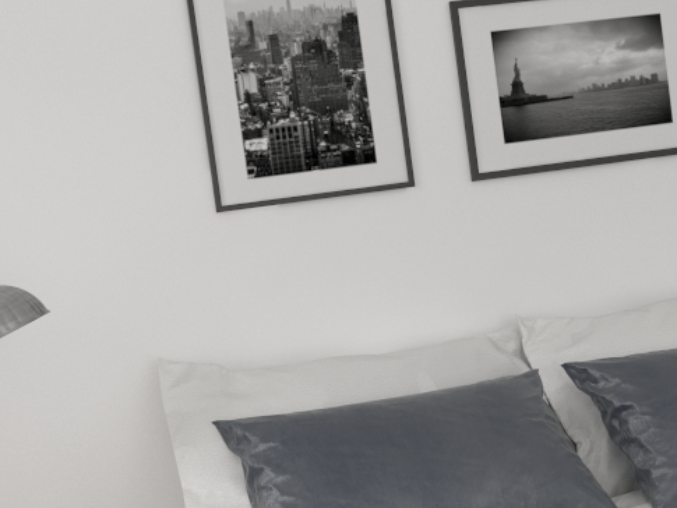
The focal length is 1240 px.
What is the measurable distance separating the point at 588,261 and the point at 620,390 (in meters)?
0.60

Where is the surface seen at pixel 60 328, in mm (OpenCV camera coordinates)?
(-710, 190, 3122)

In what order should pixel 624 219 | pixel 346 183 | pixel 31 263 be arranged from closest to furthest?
pixel 31 263, pixel 346 183, pixel 624 219

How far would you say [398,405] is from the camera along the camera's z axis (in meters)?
2.87

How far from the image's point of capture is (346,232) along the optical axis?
3.33 m

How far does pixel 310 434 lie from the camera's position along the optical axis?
9.06 ft

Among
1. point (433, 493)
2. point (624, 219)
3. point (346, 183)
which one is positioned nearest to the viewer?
point (433, 493)

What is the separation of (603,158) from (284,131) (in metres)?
0.91

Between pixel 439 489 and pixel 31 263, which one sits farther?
pixel 31 263

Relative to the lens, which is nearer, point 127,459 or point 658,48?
point 127,459

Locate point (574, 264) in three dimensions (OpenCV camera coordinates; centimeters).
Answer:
(65, 3, 350)

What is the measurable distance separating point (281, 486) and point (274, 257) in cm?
79

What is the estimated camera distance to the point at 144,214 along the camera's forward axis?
319 cm

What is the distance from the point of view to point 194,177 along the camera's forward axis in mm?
3224

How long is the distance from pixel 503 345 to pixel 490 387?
400mm

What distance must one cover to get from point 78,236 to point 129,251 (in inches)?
5.3

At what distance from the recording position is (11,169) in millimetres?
3102

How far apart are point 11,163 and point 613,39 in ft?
5.52

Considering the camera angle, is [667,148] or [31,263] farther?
[667,148]

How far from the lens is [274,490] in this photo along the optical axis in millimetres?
2664

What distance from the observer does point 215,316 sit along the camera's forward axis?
323 cm

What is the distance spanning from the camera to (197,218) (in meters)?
3.22

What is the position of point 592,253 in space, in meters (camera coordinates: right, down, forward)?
(0.71, 0.00, 3.51)
